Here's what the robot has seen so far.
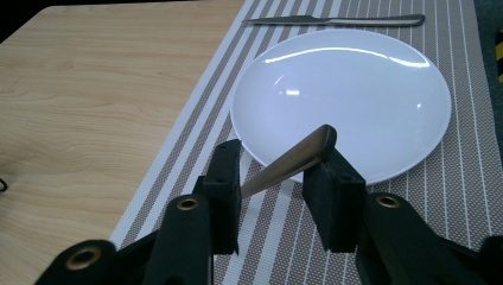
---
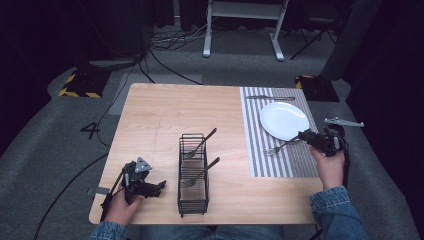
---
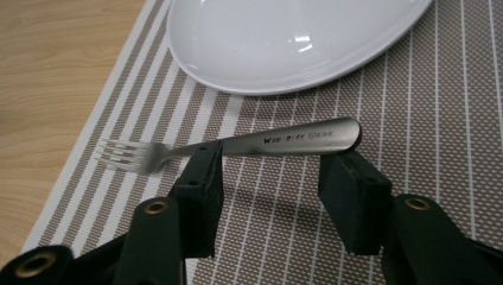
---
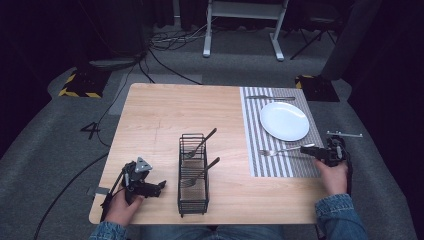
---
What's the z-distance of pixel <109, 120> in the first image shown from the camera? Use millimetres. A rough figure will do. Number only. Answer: 324
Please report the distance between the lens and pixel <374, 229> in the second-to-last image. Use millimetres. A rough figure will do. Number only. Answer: 71
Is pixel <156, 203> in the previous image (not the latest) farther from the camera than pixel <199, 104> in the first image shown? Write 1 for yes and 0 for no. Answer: 0
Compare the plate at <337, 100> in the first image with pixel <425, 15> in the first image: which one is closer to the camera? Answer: plate at <337, 100> in the first image
